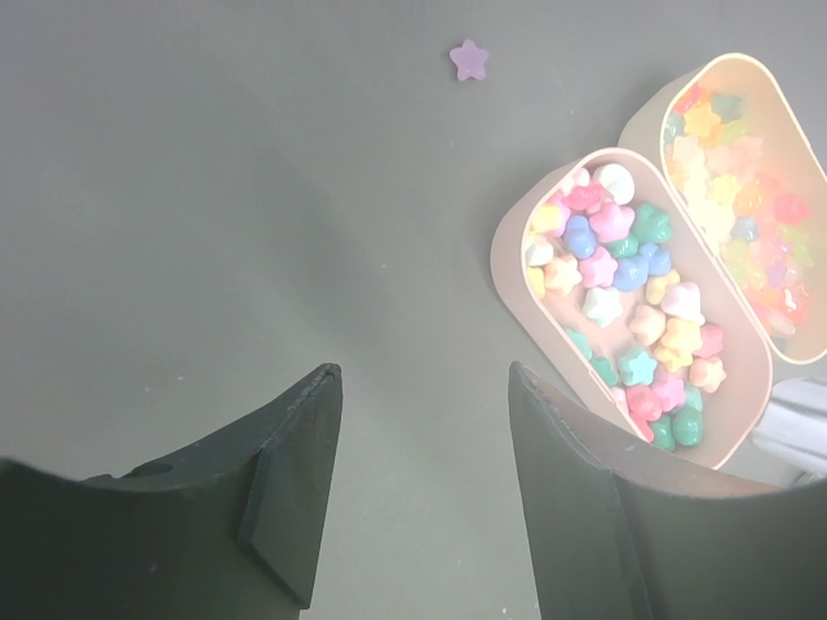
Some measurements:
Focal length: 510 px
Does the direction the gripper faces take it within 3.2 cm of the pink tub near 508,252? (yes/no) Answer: no
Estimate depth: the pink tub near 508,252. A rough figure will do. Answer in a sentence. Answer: The camera is 25 cm from the pink tub near 508,252.
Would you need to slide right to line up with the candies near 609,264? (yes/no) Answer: yes
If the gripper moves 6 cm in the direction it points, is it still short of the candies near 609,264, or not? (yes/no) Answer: yes
